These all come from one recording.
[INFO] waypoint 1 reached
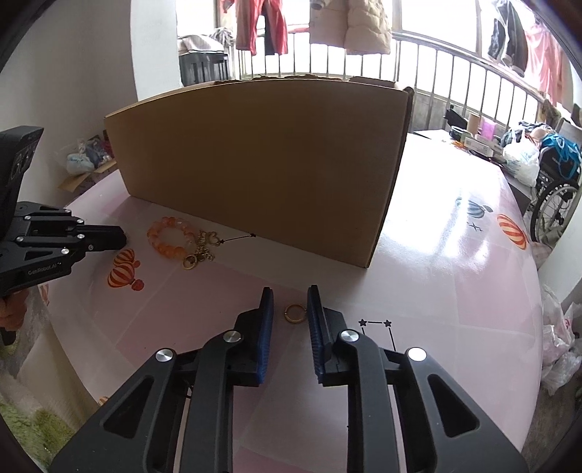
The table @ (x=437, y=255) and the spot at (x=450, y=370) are 3.7 in apart.
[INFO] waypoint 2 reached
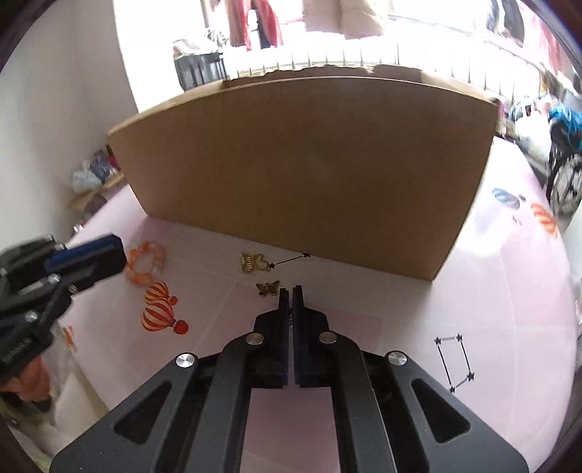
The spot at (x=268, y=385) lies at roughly 2.6 in from the camera.
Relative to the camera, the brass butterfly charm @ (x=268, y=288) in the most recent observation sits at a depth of 5.6 in.
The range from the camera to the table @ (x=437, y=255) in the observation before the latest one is 5.9 in.
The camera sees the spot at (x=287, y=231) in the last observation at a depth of 5.7 in.
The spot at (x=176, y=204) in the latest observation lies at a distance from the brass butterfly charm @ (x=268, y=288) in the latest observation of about 4.5 in.
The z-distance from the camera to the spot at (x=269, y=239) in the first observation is 6.7 in.
